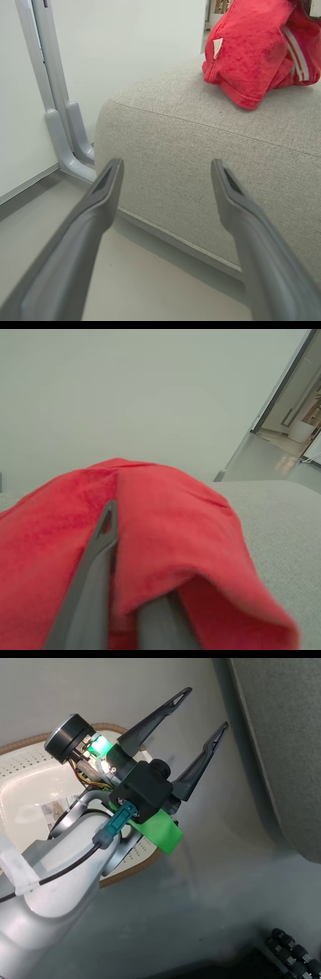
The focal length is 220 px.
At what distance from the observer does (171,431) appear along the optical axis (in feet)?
2.423

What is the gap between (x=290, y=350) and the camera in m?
0.840

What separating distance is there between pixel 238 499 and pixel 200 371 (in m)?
0.399

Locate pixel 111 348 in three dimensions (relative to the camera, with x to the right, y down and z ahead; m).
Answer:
(-0.106, -0.315, 0.470)

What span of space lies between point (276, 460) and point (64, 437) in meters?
3.067

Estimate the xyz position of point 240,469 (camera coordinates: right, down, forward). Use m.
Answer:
(0.734, -0.189, 2.233)

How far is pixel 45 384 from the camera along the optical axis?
42.8 cm

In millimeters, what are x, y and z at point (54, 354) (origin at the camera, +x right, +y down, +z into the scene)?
(-212, -277, 406)

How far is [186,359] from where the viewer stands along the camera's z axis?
23.91 inches

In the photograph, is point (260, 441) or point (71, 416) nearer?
point (71, 416)

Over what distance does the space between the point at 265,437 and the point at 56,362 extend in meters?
4.074

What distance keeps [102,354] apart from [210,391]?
1.276 ft

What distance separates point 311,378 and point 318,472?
1621mm

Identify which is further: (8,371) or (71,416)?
(71,416)

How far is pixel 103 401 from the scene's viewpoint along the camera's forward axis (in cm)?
53.3

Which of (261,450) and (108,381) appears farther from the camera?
(261,450)

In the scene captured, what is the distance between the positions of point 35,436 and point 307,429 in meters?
4.701

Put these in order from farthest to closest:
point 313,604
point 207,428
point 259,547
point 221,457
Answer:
point 221,457
point 207,428
point 259,547
point 313,604

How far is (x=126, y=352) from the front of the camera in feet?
1.623

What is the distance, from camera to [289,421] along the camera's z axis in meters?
4.206

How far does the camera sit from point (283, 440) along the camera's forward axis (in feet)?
13.437

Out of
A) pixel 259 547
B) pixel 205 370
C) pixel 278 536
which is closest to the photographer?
pixel 259 547

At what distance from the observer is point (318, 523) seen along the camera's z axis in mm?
549
